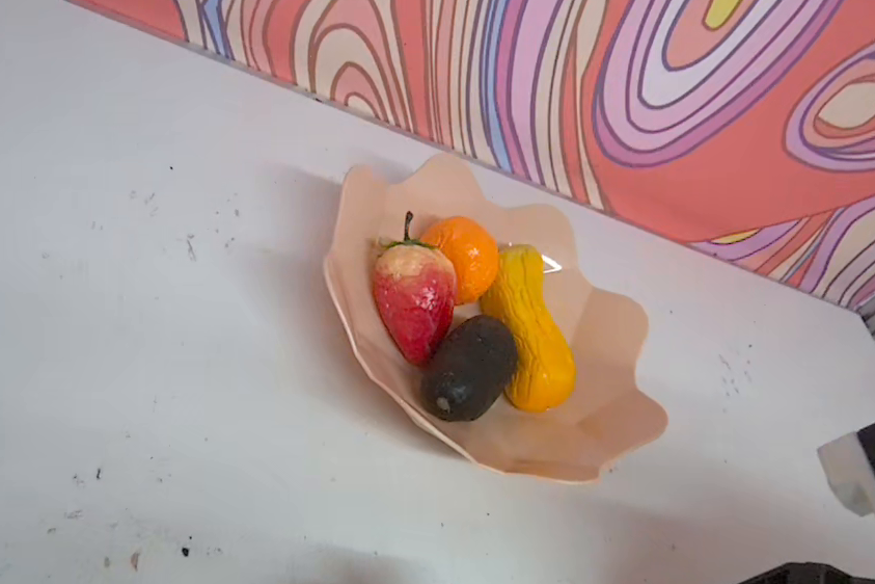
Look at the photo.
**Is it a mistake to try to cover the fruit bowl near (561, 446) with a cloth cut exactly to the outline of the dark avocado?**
Yes.

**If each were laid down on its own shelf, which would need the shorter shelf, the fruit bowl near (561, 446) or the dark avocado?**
The dark avocado.

